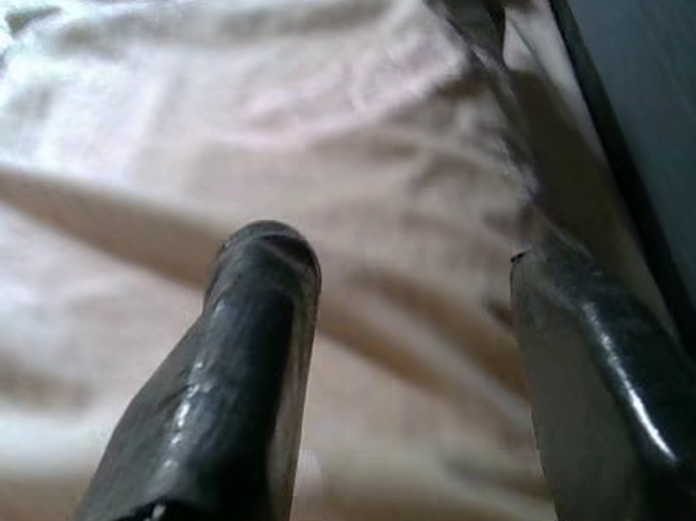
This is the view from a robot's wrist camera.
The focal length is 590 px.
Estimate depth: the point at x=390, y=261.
About 21.7cm.

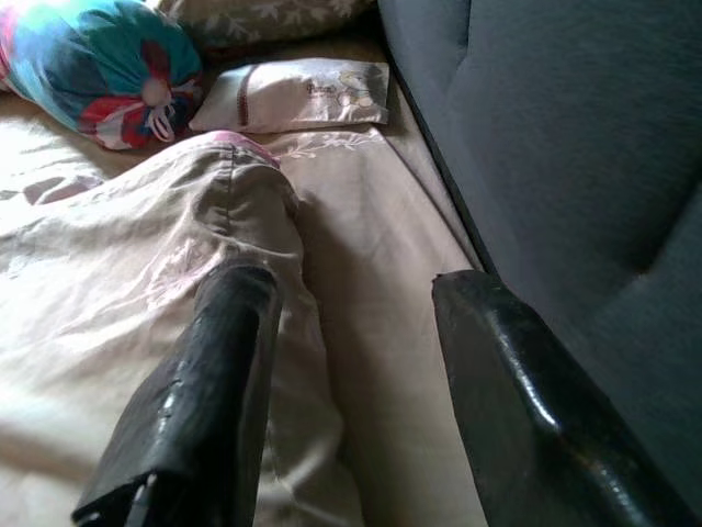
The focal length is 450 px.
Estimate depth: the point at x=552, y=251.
About 25.4cm.

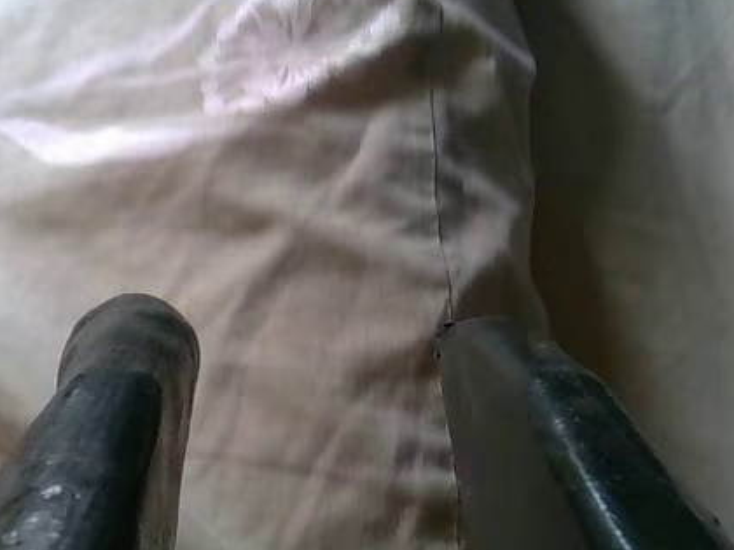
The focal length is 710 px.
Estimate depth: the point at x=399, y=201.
About 18.7cm.

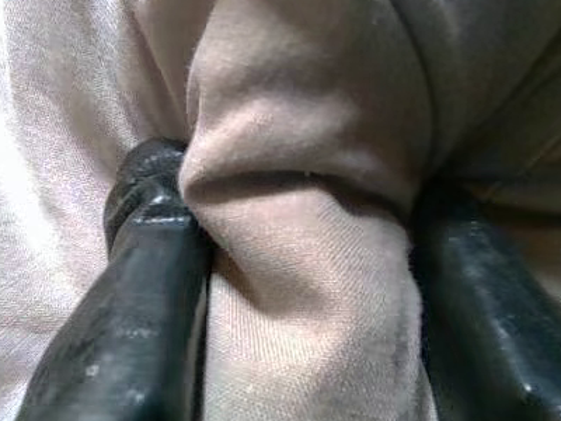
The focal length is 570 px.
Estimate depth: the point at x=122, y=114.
About 9.6cm.

